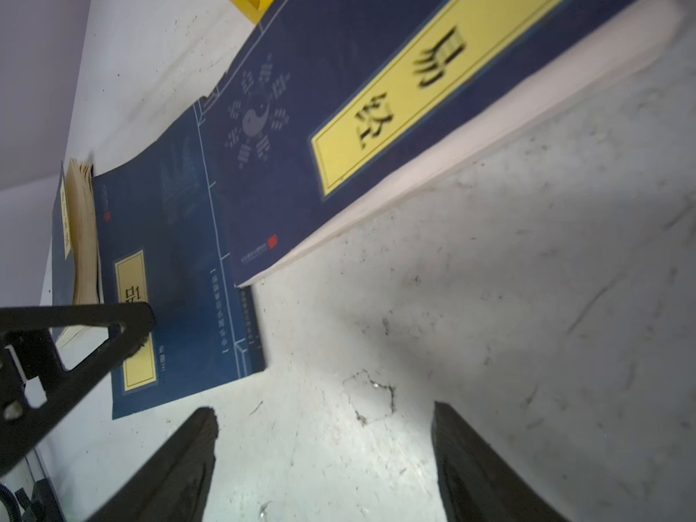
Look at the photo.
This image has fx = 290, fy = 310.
How far away does the point at <121, 260> sit from the point where this was shot?
(A) 23.1cm (B) 45.9cm (C) 32.5cm
(A) 23.1cm
In terms of distance from the camera, by what margin does the point at <644, 240> exceed the point at <477, 480>?
(A) 2.3cm (B) 0.6cm (C) 1.1cm (D) 4.5cm
(A) 2.3cm
Estimate how far from the lens the point at <645, 181> is.
(A) 9.5cm (B) 4.7cm
(A) 9.5cm
Depth-wise, the point at <371, 211> or the point at <163, 266>: which comes first?
(A) the point at <371, 211> (B) the point at <163, 266>
(A) the point at <371, 211>
